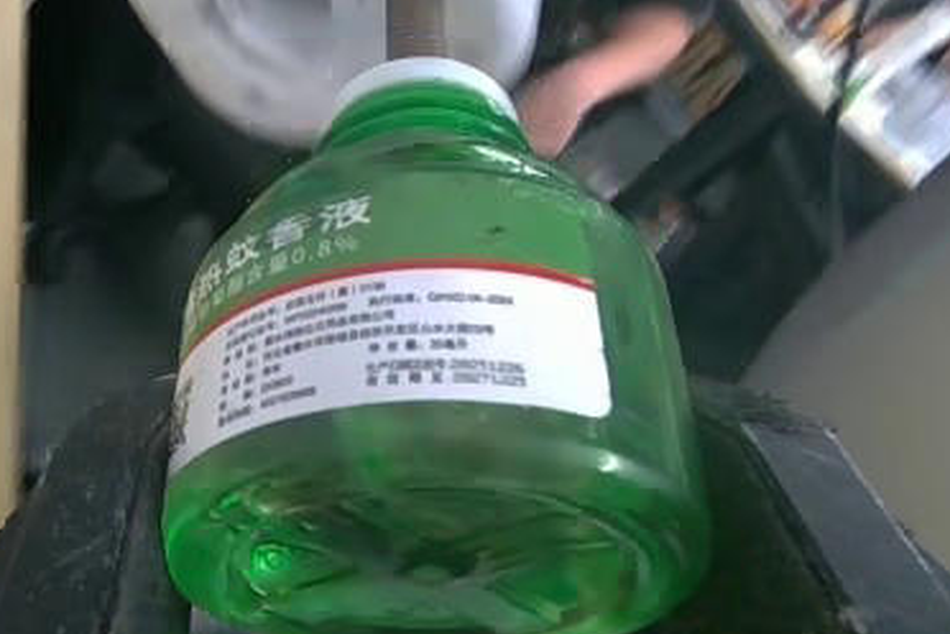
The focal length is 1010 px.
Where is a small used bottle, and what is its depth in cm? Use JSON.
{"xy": [430, 463], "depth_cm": 6.3}
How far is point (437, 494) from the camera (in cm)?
6.5
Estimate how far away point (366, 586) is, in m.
0.077
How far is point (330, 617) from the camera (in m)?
0.081
